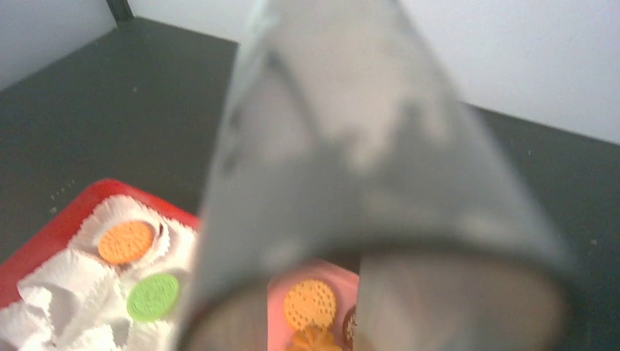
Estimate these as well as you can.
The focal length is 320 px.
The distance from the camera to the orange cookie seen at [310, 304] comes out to 0.27 m.
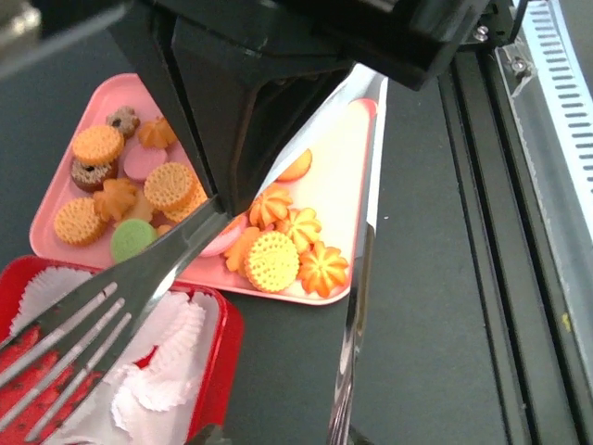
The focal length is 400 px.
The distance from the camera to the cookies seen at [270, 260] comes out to 0.31 m.
